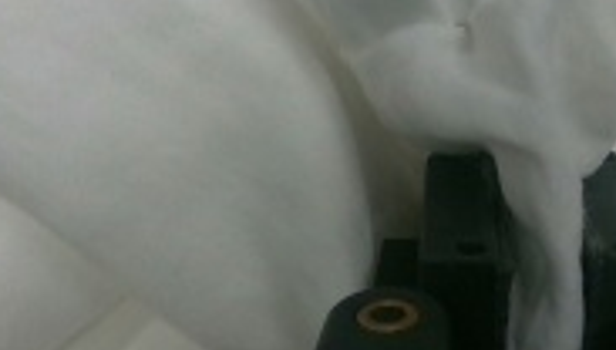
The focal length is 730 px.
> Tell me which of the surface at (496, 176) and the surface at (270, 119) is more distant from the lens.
The surface at (270, 119) is further.
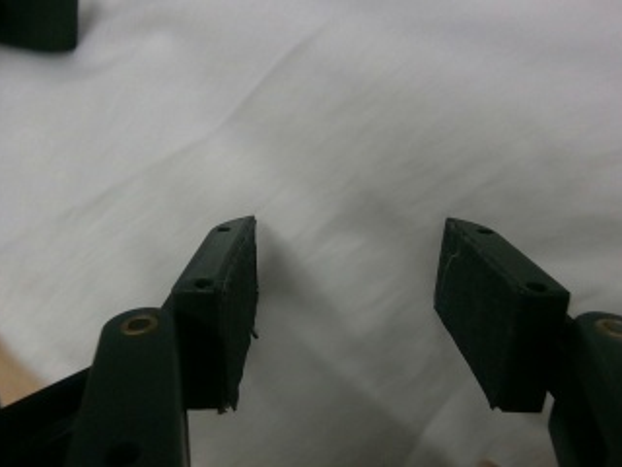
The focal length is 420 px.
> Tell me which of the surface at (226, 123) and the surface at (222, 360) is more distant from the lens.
The surface at (226, 123) is further.
